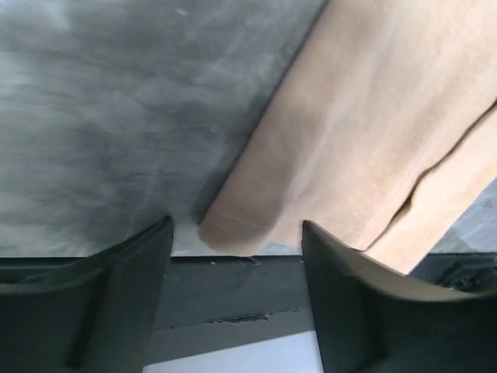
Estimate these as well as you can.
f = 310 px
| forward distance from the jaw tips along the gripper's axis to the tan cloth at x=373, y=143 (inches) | 1.8 |
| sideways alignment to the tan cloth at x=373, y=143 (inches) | right: 3.0 |
